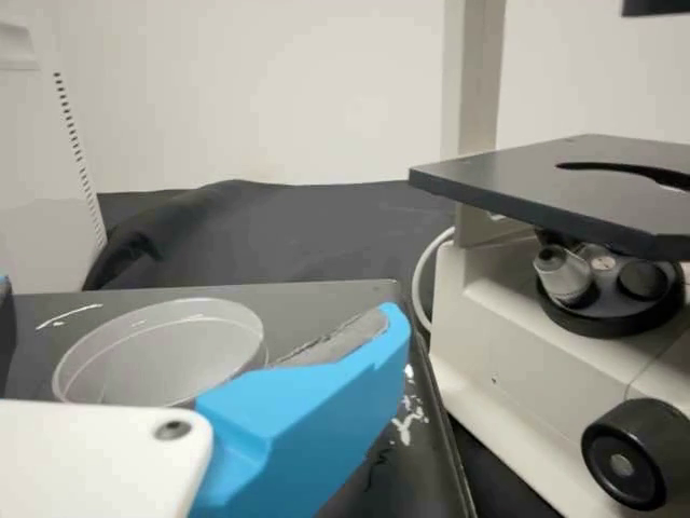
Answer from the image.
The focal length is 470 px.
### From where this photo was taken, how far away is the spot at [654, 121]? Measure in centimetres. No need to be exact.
Roughly 91 cm

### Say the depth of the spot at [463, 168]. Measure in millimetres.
Roughly 299 mm

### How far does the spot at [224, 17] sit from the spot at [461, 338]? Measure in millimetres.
Roughly 888 mm

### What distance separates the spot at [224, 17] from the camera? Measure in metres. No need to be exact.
Roughly 0.97 m

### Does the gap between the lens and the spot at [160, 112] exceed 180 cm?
No

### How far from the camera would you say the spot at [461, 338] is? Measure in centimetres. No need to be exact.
Roughly 35 cm

